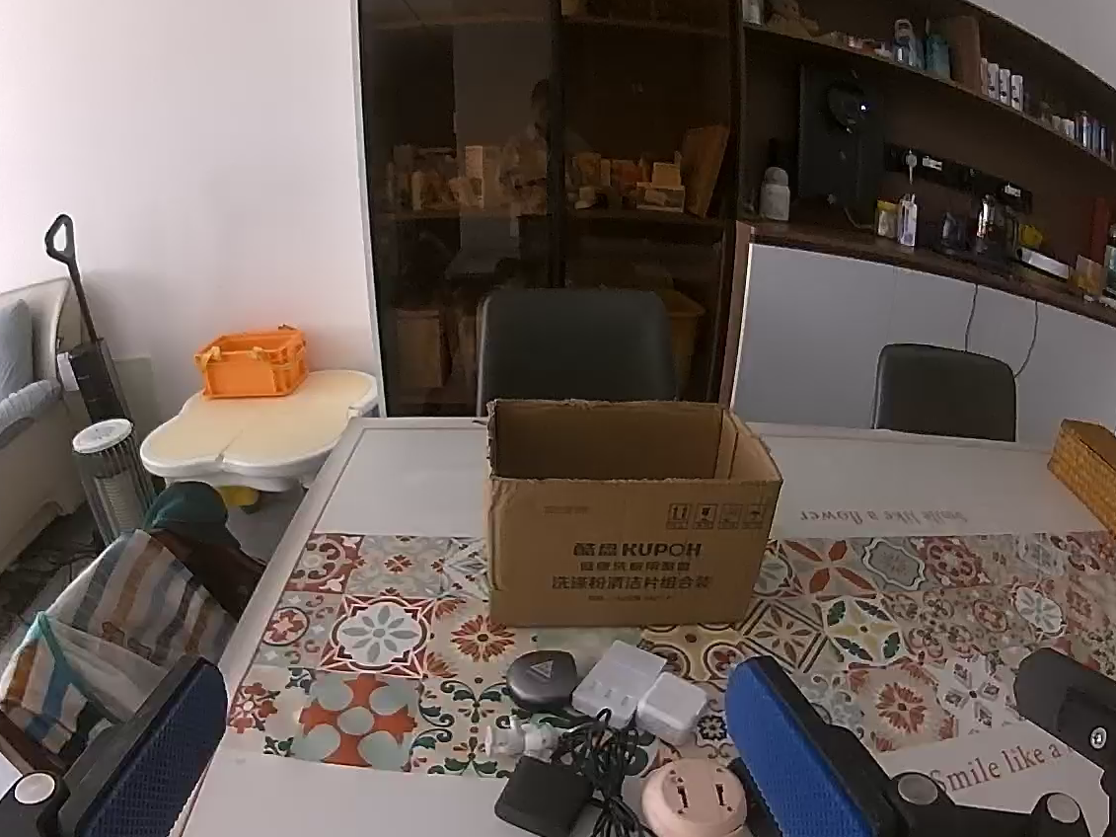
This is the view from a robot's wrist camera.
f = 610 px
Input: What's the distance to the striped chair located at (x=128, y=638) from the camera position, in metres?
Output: 0.495m
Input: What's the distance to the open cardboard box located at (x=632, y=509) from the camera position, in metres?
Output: 0.446m
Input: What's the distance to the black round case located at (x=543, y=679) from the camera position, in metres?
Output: 0.438m
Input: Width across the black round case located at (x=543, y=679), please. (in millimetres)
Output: 56mm
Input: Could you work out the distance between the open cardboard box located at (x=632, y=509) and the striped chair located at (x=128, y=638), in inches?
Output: 18.3in
